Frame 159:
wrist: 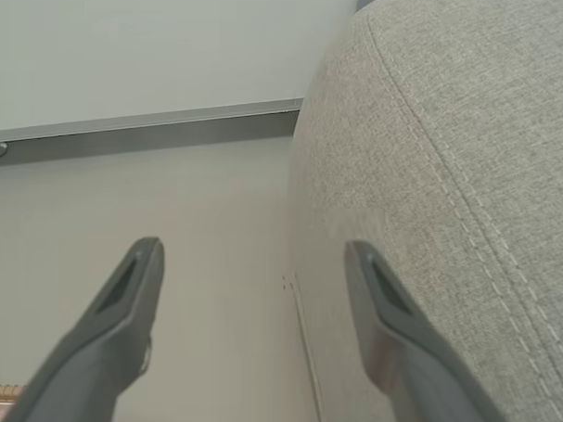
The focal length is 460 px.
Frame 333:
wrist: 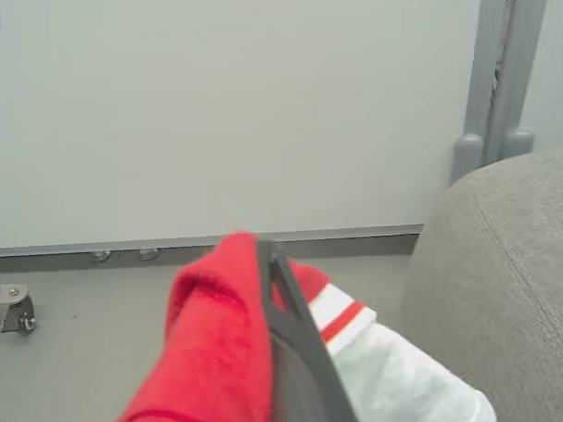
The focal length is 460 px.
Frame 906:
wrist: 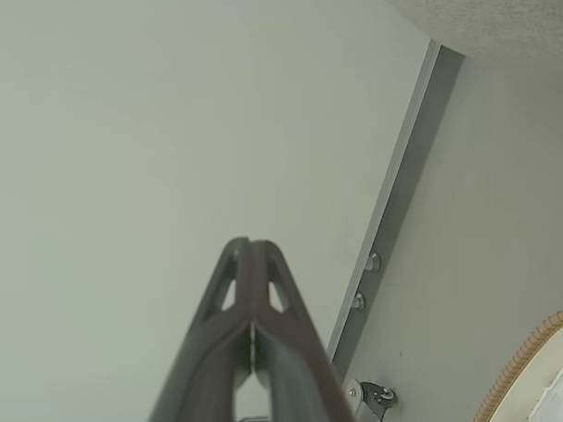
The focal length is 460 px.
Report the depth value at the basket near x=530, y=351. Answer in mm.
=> 413 millimeters
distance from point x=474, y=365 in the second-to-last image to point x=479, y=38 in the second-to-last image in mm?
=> 463 millimeters
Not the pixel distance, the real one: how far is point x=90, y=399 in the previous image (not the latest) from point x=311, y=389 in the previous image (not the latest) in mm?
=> 678 millimeters
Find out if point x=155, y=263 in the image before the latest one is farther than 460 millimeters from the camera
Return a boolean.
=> true
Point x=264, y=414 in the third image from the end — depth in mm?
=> 435 millimeters
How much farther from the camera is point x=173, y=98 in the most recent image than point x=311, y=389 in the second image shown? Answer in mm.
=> 563 millimeters
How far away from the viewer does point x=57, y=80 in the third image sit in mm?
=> 575 millimeters
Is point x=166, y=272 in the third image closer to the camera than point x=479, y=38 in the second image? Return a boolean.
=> false
